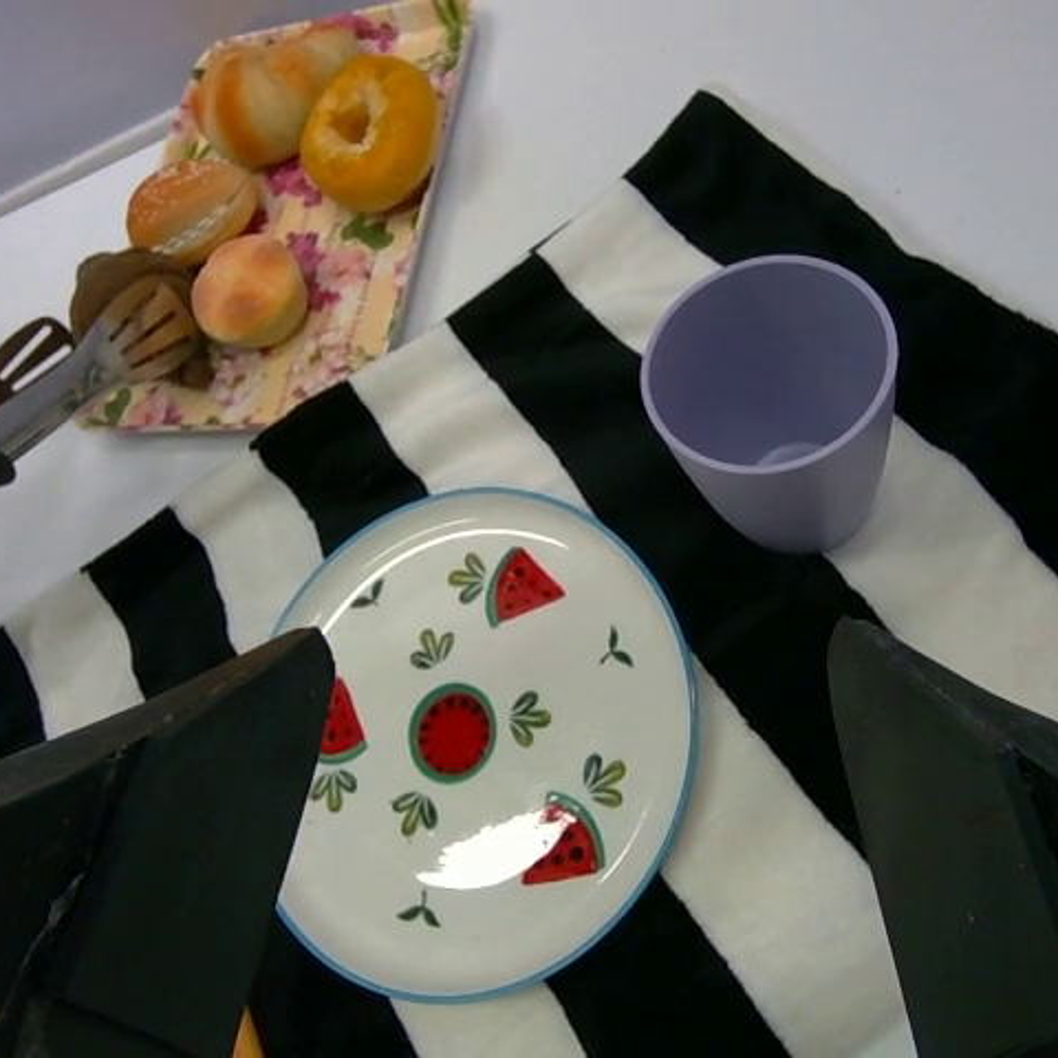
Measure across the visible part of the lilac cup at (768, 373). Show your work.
True size ≈ 10.1 cm
Opposite edges: (754, 540), (778, 257)
Apparent size = √((778 - 754)² + (540 - 257)²) = 284 px
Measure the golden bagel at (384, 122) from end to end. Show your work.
True size ≈ 8.4 cm
Opposite edges: (328, 198), (423, 71)
Apparent size = √((423 - 328)² + (198 - 71)²) = 159 px
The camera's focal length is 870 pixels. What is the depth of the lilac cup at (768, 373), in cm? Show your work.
Distance from the camera = focal length × true size / apparent size = 870 × 10.1 / 284 = 30.9 cm
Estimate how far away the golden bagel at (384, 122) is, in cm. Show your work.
Distance from the camera = focal length × true size / apparent size = 870 × 8.4 / 159 = 46.0 cm
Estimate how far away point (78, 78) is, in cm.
58.6
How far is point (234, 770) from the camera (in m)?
0.11
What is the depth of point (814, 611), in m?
0.33
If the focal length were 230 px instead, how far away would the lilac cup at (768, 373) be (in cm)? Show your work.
Distance from the camera = focal length × true size / apparent size = 230 × 10.1 / 284 = 8.2 cm
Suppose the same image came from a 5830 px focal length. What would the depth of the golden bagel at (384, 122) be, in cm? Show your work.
Distance from the camera = focal length × true size / apparent size = 5830 × 8.4 / 159 = 308.0 cm
